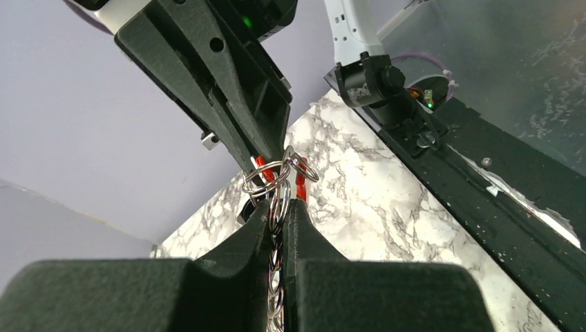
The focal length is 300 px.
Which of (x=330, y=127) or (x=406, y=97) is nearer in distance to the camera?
(x=406, y=97)

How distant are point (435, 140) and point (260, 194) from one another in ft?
1.28

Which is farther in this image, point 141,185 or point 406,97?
point 141,185

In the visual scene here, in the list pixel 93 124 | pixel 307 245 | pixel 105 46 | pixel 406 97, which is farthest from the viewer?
pixel 93 124

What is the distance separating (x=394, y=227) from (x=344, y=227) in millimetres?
89

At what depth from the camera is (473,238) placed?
1.182 ft

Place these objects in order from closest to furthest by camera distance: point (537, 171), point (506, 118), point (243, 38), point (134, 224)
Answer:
point (243, 38), point (537, 171), point (506, 118), point (134, 224)

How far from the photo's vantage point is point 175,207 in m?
0.91

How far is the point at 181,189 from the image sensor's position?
0.88 metres

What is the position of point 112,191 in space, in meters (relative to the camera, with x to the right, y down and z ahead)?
(-0.510, 0.060, 0.827)

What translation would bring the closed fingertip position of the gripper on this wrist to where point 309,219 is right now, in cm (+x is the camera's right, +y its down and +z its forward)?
(1.3, 0.1, -3.3)

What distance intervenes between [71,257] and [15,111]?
35.8 centimetres

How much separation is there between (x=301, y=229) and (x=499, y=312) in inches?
12.45

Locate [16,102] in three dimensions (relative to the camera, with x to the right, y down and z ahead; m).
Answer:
(-0.609, -0.146, 0.646)

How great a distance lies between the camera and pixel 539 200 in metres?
0.33

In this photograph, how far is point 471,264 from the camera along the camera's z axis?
0.34 metres

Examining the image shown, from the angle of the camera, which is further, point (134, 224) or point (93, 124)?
point (134, 224)

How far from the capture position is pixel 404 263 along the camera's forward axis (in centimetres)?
3.4

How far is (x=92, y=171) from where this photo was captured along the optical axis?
0.78m

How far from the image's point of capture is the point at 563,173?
0.33 meters

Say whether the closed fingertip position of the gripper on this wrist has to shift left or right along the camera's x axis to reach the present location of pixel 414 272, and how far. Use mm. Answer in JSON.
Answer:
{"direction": "right", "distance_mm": 20}

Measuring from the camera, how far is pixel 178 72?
0.556 ft

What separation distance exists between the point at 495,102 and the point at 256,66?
397 mm

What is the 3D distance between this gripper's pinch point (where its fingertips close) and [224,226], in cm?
61.7

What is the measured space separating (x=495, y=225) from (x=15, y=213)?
3.144 feet

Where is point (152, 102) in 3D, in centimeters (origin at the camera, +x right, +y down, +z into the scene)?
(-34.6, -16.4, 71.9)

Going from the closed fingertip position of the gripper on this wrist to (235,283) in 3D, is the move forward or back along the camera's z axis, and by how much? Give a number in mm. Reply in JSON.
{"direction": "back", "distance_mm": 106}
